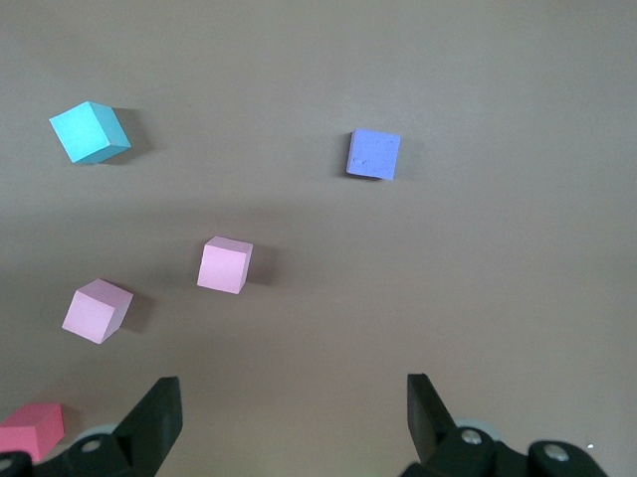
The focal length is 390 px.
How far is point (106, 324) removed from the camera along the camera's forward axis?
0.55 metres

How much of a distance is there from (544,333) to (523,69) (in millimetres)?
412

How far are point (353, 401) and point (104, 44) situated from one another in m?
0.67

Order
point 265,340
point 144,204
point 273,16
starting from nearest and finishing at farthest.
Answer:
point 273,16
point 144,204
point 265,340

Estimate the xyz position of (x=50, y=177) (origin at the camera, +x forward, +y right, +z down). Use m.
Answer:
(0.572, -0.406, -0.094)

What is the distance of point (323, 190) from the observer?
0.58 metres

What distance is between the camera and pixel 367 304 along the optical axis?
0.61 m

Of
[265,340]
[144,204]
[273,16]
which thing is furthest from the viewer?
[265,340]

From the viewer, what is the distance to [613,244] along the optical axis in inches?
23.44

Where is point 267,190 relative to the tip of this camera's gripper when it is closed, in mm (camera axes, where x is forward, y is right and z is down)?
(414, -69, -134)

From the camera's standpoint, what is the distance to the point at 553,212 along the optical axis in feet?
1.92

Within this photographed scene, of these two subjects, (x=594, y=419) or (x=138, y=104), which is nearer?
(x=138, y=104)

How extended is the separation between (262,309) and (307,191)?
0.20m

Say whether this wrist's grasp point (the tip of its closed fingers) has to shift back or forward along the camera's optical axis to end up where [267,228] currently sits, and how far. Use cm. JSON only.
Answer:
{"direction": "forward", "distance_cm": 42.5}

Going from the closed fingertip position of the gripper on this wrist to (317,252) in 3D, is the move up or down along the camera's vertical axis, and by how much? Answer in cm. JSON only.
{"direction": "up", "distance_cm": 4.0}

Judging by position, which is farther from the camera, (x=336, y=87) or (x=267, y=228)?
(x=267, y=228)

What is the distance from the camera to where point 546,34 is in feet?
1.77

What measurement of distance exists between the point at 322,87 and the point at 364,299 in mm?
325

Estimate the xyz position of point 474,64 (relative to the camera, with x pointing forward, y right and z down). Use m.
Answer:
(0.545, 0.219, -0.252)

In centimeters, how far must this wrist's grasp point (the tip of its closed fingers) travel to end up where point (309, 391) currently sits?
51.4

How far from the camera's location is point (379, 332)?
24.47 inches

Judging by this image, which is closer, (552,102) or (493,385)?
(552,102)

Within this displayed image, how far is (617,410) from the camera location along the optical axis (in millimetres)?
650

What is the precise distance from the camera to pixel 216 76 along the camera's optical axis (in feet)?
1.79

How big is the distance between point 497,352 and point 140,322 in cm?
58.2

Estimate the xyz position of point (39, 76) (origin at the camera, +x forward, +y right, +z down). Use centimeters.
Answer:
(54.5, -40.2, -23.5)

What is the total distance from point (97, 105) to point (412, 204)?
46.2 centimetres
